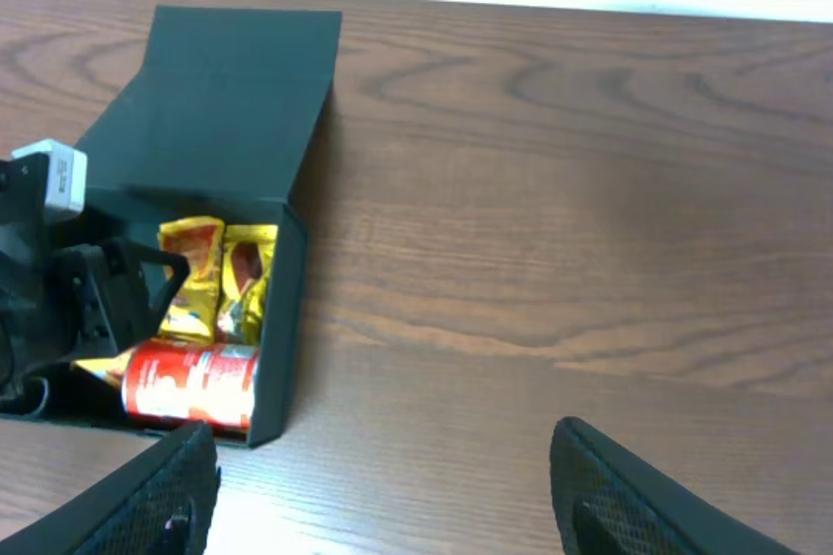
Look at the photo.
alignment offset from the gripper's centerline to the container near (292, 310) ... 0.07 m to the left, then 0.13 m down
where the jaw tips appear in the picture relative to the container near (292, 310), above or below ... below
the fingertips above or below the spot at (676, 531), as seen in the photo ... above
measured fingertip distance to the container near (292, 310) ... 0.34 m
